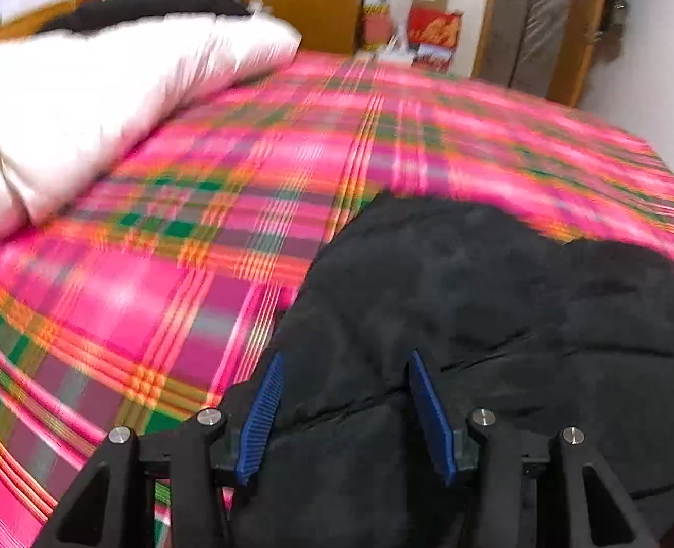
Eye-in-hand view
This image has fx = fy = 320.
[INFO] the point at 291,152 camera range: 38.9 cm
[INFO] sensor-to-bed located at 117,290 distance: 22.6 cm
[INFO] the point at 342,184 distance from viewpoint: 34.2 cm
